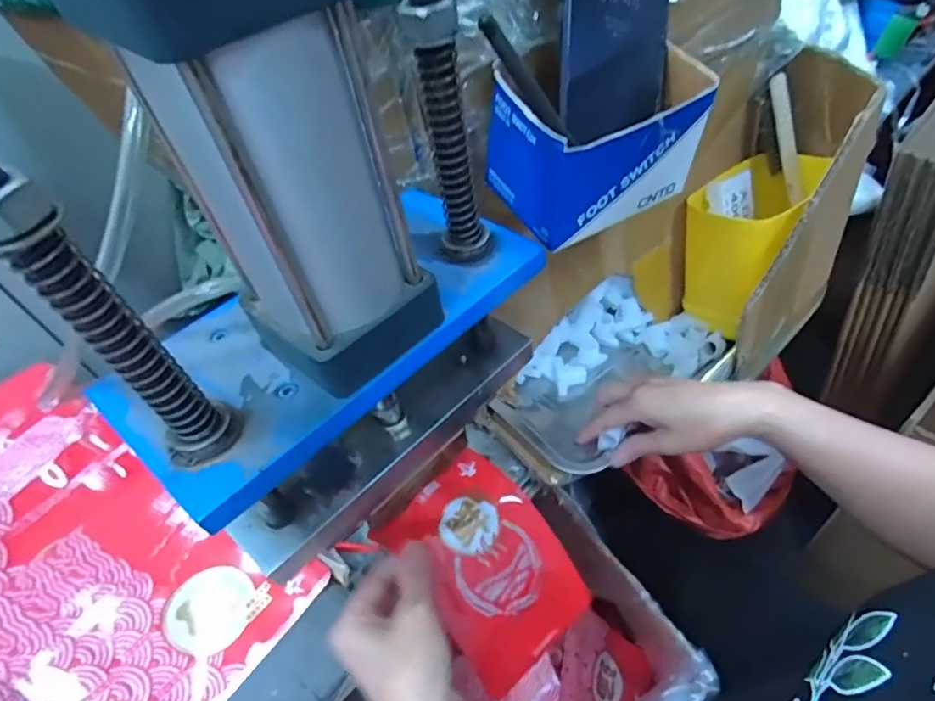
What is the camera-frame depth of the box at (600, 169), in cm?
34.2
